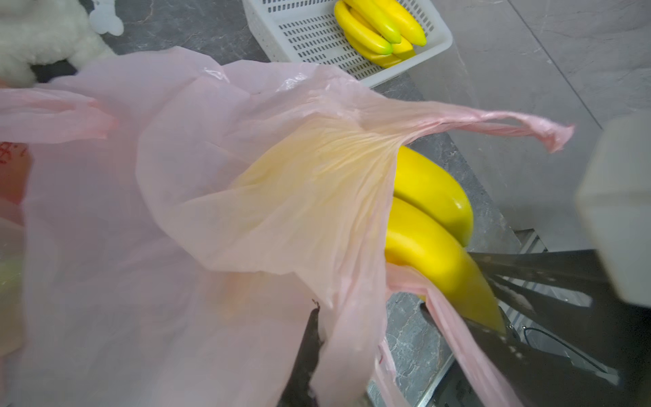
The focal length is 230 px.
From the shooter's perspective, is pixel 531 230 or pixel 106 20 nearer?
pixel 106 20

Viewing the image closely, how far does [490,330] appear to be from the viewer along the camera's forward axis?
9.2 centimetres

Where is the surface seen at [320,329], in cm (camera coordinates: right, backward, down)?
(-0.1, -7.4, 4.1)

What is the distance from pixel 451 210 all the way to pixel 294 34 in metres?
0.421

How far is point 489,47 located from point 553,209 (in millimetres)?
335

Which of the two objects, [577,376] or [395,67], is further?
[395,67]

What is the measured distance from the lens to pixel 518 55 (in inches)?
16.41

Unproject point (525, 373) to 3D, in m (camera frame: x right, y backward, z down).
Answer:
(0.069, -0.078, 0.058)

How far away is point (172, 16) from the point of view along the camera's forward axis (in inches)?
14.18

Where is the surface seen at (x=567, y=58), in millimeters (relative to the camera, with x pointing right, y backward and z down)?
(398, -372, -209)

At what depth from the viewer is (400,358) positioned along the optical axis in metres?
0.331

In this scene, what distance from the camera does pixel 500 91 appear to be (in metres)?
0.460

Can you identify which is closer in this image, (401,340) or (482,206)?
(401,340)

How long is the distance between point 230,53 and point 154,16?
116 millimetres

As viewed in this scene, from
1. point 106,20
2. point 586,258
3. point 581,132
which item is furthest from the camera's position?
point 581,132

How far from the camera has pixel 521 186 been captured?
1.632 feet

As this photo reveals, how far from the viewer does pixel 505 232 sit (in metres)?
0.485

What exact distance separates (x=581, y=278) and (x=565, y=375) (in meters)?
0.043

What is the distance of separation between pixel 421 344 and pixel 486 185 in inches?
15.63

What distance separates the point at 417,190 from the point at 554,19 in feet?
1.575

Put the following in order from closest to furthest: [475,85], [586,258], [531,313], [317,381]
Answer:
[317,381], [586,258], [531,313], [475,85]

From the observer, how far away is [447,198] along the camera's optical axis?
0.129 metres

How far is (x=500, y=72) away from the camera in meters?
0.447
